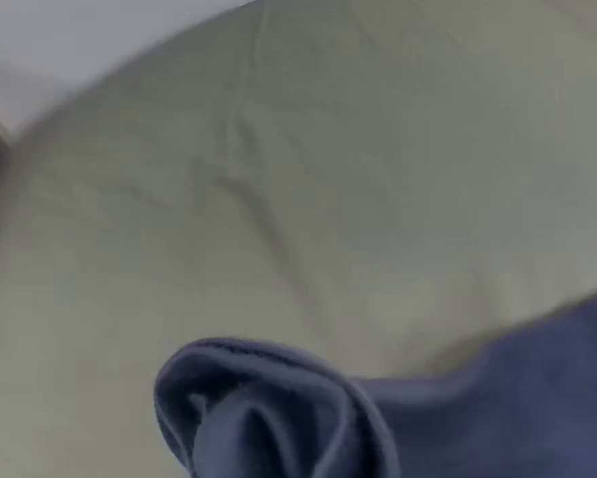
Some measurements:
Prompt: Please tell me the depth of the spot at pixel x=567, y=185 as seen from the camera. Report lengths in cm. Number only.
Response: 25.1

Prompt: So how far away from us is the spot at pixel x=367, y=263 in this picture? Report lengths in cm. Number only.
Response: 25.5

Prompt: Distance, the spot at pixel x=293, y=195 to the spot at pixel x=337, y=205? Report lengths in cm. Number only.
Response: 4.1

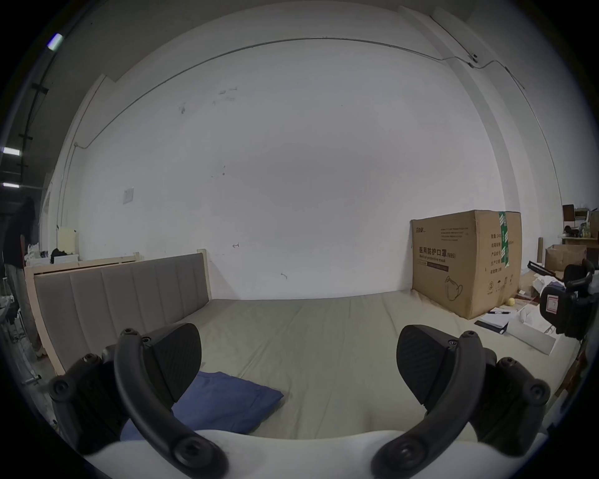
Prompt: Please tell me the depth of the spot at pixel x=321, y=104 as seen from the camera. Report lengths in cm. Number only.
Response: 113.8

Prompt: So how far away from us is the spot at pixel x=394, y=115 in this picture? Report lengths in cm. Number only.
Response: 110.0

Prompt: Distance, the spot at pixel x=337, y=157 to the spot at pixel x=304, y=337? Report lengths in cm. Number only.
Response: 111.7

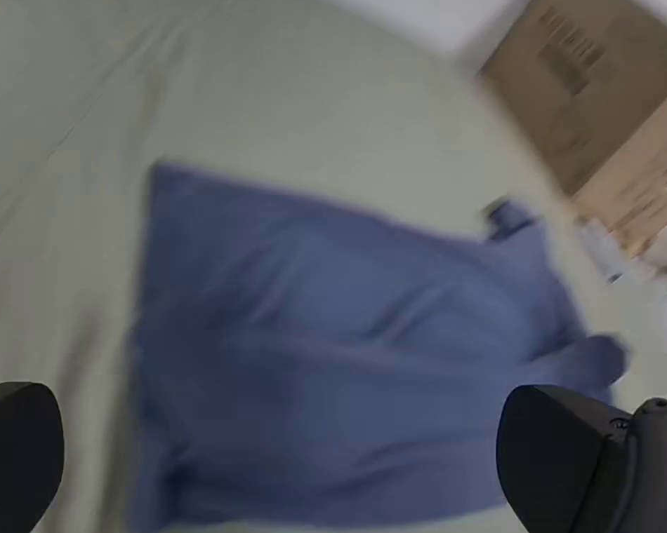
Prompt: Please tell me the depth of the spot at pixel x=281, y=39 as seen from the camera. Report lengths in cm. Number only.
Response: 59.4

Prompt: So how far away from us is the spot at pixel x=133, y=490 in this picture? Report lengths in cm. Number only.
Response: 19.8

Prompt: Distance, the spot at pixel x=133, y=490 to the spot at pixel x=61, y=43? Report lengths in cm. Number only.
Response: 46.1

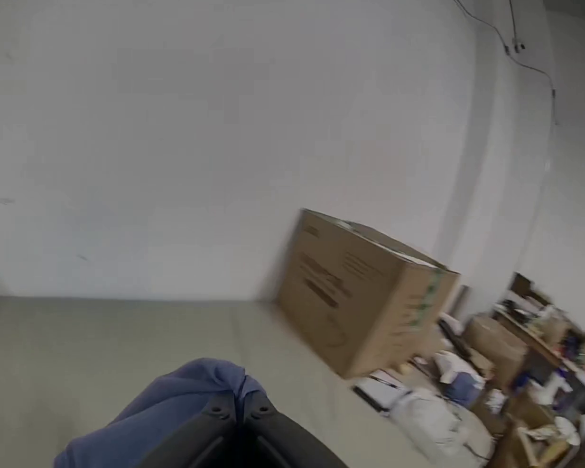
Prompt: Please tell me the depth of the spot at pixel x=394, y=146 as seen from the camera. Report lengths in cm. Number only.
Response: 153.5

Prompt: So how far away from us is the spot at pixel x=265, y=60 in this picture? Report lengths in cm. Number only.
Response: 97.0

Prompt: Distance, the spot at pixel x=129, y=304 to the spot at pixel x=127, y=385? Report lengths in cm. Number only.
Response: 44.3

